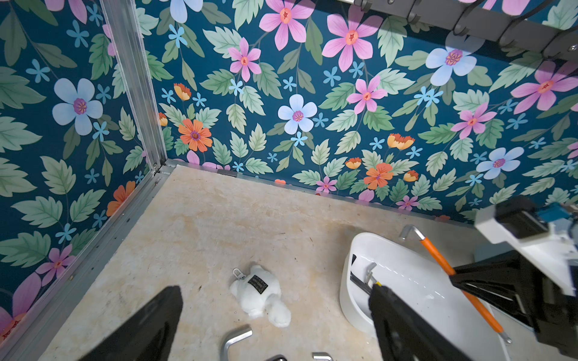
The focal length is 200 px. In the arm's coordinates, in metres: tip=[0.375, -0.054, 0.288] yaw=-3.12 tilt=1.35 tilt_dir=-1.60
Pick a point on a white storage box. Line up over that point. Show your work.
White storage box: at (345, 281)
Spot straight below the gripper: below the picture
Error right in the picture ≈ 0.154 m
Error up in the picture ≈ 0.119 m
Picture right, in the arm's axes = (cos(yaw), sin(yaw)) = (cos(-3.12), sin(-3.12)) = (-1.000, -0.022)
Picture up, in the arm's axes = (-sin(yaw), cos(yaw)) = (0.022, -1.000)
Move = error right · picture right + error up · picture up = 0.154 · (-1.000, -0.022) + 0.119 · (0.022, -1.000) = (-0.151, -0.122) m
Goal = tip + move = (0.375, -0.054) + (-0.151, -0.122) = (0.224, -0.176) m
Distance to move = √((-0.151)² + (-0.122)²) = 0.194 m
Already lined up (within 0.02 m)? 0.194 ≥ 0.02, so no
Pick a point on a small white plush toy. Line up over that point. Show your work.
Small white plush toy: at (259, 293)
Spot straight below the gripper: below the picture
Error right in the picture ≈ 0.013 m
Error up in the picture ≈ 0.096 m
Picture right, in the arm's axes = (cos(yaw), sin(yaw)) = (cos(-3.12), sin(-3.12)) = (-1.000, -0.022)
Picture up, in the arm's axes = (-sin(yaw), cos(yaw)) = (0.022, -1.000)
Move = error right · picture right + error up · picture up = 0.013 · (-1.000, -0.022) + 0.096 · (0.022, -1.000) = (-0.011, -0.096) m
Goal = tip + move = (0.375, -0.054) + (-0.011, -0.096) = (0.364, -0.150) m
Distance to move = √((-0.011)² + (-0.096)²) = 0.097 m
Already lined up (within 0.02 m)? 0.097 ≥ 0.02, so no
